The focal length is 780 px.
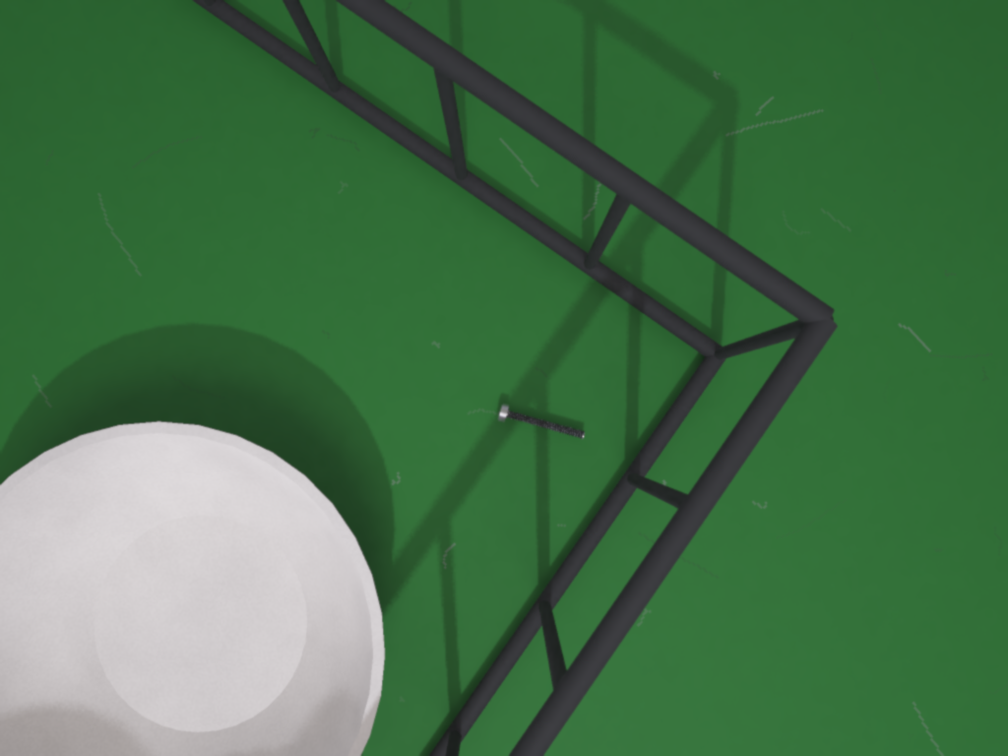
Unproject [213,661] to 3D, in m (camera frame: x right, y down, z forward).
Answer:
(-0.089, 0.086, 0.238)

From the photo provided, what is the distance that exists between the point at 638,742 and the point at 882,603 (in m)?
0.087

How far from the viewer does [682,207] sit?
161 mm

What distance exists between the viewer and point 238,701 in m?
0.237

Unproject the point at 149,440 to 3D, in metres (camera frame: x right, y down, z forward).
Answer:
(-0.097, 0.017, 0.213)

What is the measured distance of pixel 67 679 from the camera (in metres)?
0.232

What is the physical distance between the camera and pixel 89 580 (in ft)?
0.777

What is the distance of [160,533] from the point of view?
0.240 metres

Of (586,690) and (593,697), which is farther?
(593,697)

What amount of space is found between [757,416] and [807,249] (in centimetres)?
11.3

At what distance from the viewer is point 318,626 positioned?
23.5 centimetres

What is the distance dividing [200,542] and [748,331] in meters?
0.183

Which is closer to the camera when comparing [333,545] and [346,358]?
[333,545]

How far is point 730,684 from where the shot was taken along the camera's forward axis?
241mm

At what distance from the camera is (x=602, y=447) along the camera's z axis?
9.65 inches

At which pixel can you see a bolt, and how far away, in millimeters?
(537, 422), 242 millimeters

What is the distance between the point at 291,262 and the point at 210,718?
14.2 cm

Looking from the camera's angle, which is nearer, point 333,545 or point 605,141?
point 333,545
